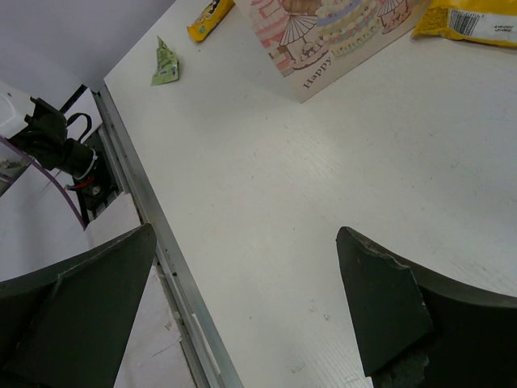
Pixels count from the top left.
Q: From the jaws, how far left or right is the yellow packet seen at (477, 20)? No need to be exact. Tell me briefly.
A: Roughly 22 centimeters right.
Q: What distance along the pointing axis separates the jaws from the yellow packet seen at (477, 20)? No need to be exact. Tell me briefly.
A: 25 centimeters.
